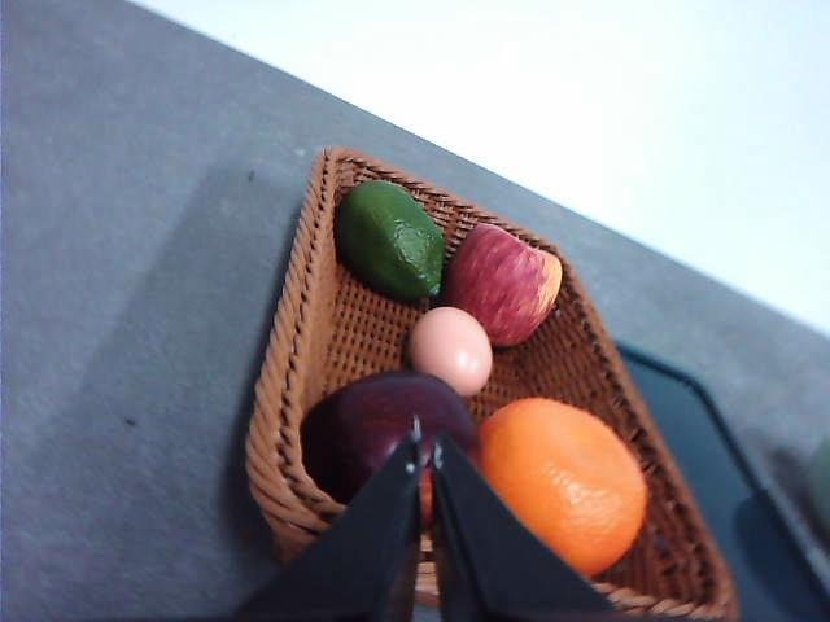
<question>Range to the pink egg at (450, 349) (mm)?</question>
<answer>301 millimetres, roughly.</answer>
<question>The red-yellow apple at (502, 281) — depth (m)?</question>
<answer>Depth: 0.348 metres.</answer>
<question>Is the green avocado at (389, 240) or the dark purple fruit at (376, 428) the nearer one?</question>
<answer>It looks like the dark purple fruit is nearer.</answer>
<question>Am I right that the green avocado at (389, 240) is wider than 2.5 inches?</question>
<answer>yes</answer>
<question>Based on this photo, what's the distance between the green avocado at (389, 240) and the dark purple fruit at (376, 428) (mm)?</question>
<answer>Straight line: 168 millimetres.</answer>
